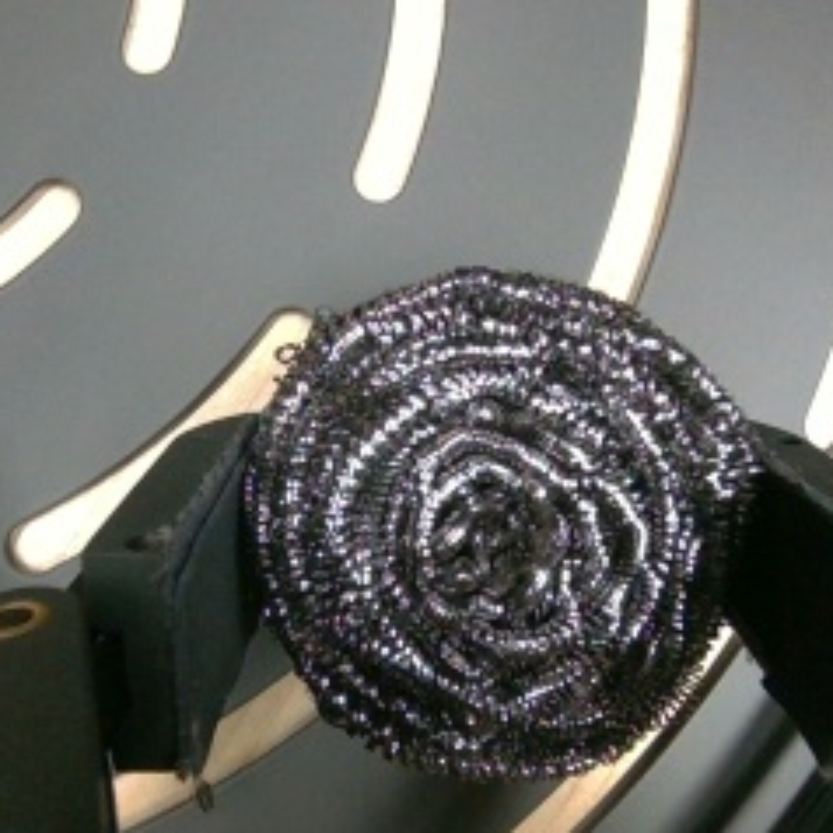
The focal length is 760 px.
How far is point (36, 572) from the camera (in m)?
0.114
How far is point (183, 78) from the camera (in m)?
0.118
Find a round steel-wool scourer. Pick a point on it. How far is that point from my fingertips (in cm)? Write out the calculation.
Where the fingertips would meet: pixel (481, 470), depth ≈ 11.4 cm
Round steel-wool scourer: pixel (502, 474), depth ≈ 7.7 cm
Forward = object depth - fingertip depth = 7.7 - 11.4 = -3.7 cm
Right of the fingertips ≈ -0.1 cm
Down from the fingertips ≈ -0.2 cm
Total distance = √(forward² + right² + down²) = √((-3.7)² + (-0.1)² + (-0.2)²) = 3.7 cm
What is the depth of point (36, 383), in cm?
11.5
